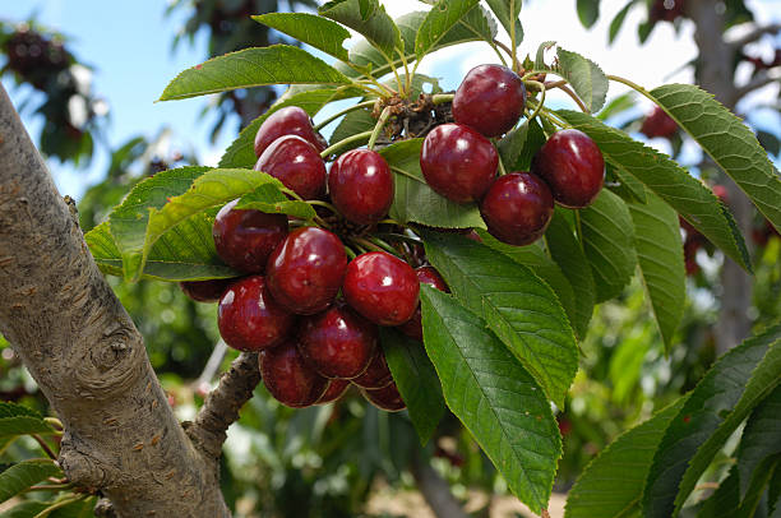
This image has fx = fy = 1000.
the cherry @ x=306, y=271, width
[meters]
0.026

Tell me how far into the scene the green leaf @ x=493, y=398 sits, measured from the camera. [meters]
0.294

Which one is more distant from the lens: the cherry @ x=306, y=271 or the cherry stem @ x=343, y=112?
cherry stem

